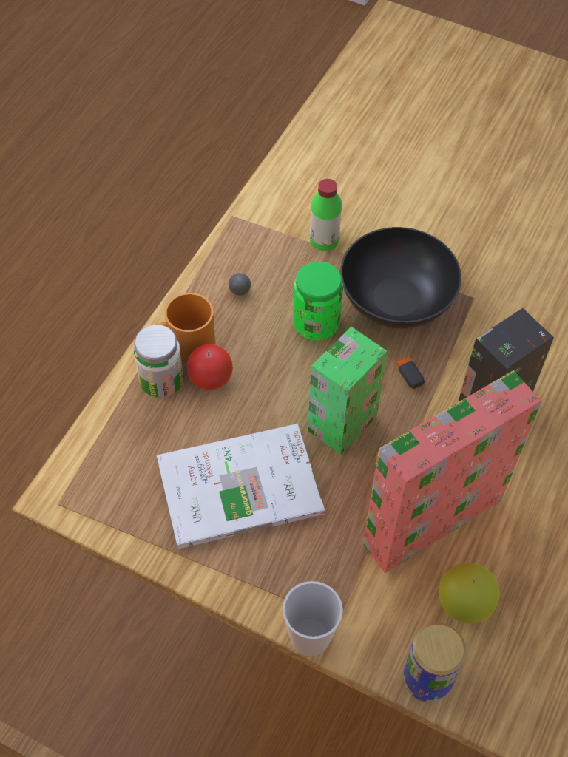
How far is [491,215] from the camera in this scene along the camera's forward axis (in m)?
1.86

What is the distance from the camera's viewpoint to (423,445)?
1299 mm

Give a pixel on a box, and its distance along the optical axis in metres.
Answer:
(447, 470), 1.328 metres

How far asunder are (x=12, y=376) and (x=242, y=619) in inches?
52.49

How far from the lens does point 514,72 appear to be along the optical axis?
2.06 m

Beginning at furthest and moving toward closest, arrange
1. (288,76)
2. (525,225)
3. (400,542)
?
(288,76) > (525,225) > (400,542)

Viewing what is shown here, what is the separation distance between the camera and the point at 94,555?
1.54 m

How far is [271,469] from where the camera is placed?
1.57m

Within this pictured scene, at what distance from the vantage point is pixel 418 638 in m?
1.33

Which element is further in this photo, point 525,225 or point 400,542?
point 525,225

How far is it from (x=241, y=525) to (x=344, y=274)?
0.45m

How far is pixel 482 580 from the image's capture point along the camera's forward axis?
1426mm

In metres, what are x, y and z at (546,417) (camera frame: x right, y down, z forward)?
(0.399, 0.059, 1.646)

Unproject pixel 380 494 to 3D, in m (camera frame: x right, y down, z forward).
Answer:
(0.122, 0.147, 1.369)

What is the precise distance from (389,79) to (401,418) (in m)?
0.74

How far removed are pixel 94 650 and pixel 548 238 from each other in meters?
1.23

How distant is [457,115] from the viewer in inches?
78.48

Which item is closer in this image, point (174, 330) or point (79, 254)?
point (174, 330)
